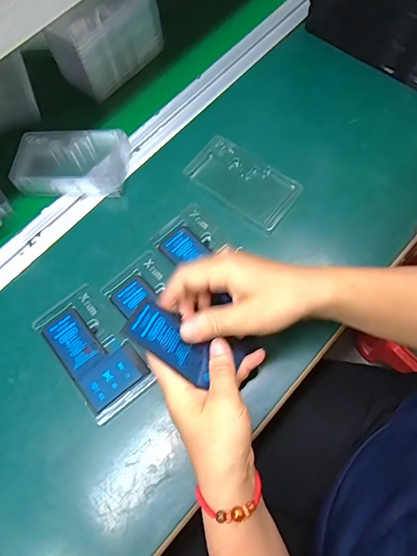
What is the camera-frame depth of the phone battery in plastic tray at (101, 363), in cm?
42.0
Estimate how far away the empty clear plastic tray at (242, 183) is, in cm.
48.5
